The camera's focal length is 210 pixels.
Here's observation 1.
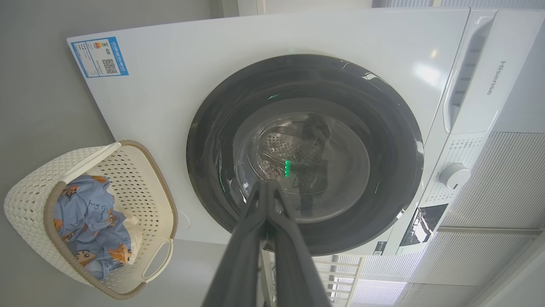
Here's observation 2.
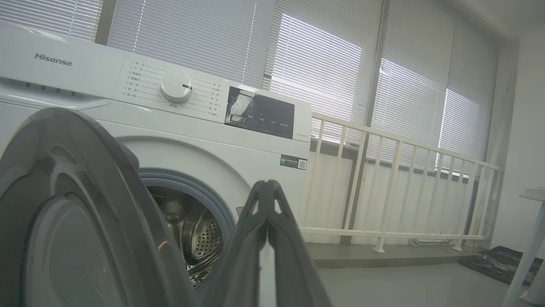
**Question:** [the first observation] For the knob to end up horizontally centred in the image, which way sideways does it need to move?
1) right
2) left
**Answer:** 2

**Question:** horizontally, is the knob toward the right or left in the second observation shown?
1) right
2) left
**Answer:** 2

